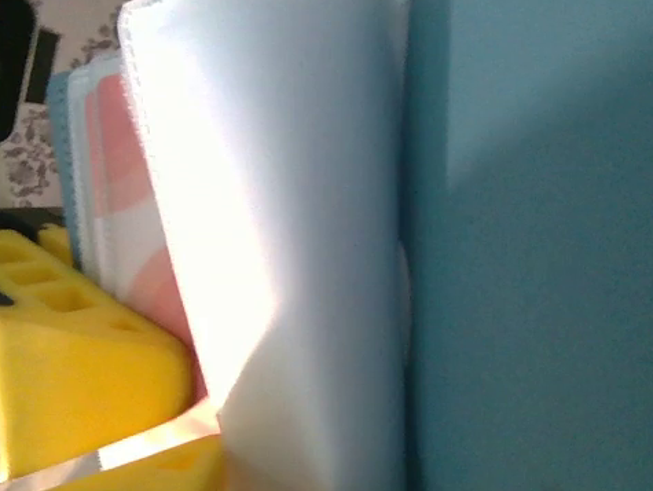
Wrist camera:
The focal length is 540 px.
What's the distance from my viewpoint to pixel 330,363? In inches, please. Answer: ~2.8 in
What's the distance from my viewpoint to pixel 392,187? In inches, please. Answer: ~2.9 in
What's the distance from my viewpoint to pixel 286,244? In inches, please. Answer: ~2.8 in
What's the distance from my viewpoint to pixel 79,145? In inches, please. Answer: ~4.6 in
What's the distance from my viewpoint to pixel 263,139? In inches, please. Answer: ~2.7 in
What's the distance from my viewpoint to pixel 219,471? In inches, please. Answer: ~3.2 in
